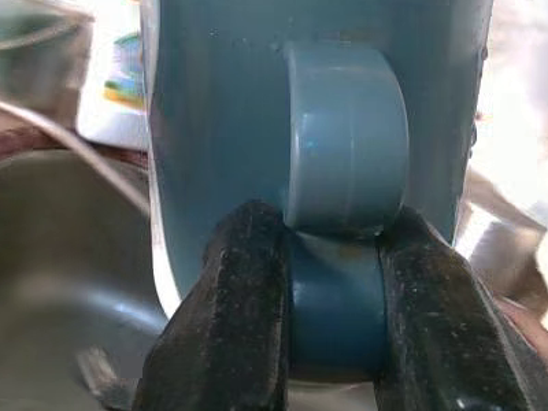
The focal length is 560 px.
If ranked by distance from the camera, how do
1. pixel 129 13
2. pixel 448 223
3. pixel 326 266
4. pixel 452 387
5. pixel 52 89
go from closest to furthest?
pixel 452 387, pixel 326 266, pixel 448 223, pixel 129 13, pixel 52 89

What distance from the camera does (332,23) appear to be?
89mm

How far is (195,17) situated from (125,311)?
17.64 inches

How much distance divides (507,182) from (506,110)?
0.07m

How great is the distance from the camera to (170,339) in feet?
0.22

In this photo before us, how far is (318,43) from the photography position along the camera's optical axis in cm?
8.8

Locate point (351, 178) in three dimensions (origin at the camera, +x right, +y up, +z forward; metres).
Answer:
(0.010, 0.004, 0.073)

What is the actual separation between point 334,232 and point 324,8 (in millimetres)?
37

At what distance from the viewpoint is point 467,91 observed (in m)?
0.11

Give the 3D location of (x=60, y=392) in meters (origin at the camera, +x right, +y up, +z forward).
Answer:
(-0.166, -0.146, 0.432)

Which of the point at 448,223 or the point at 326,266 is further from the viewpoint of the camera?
the point at 448,223

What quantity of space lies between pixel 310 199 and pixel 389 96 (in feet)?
0.06

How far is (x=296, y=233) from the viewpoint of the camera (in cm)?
8.3

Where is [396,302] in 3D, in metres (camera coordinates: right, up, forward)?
(0.016, -0.012, 0.072)

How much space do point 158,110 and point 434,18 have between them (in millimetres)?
57

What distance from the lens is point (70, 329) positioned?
1.582 ft

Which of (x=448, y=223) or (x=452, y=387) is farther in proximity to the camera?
(x=448, y=223)

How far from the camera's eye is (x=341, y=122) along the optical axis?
0.07m

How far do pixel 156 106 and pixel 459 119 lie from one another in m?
0.06

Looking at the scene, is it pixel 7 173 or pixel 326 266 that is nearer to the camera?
pixel 326 266

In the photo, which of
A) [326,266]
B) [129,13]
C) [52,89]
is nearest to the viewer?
[326,266]

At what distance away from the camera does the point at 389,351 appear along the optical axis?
0.07m

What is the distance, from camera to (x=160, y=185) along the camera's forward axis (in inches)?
4.78
